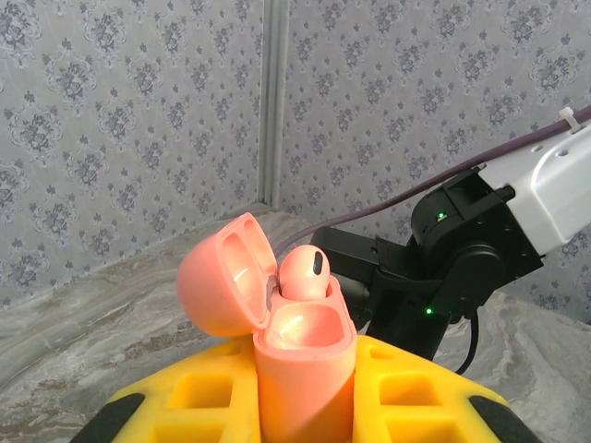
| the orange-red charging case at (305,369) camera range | 6.5 centimeters. |
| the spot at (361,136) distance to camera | 77.2 centimeters. |
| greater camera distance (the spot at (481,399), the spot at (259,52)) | The spot at (259,52). |
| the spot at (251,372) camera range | 7.0 centimeters. |
